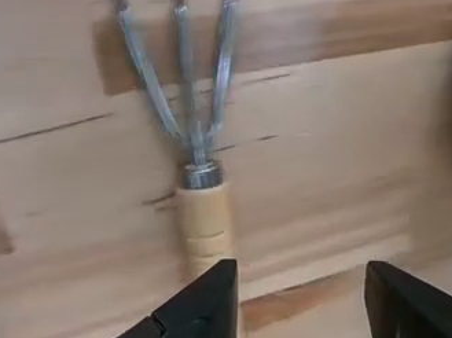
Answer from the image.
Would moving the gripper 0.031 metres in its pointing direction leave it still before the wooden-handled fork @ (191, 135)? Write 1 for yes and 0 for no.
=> 1
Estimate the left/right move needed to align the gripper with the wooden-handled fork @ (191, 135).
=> 3.5 centimetres left
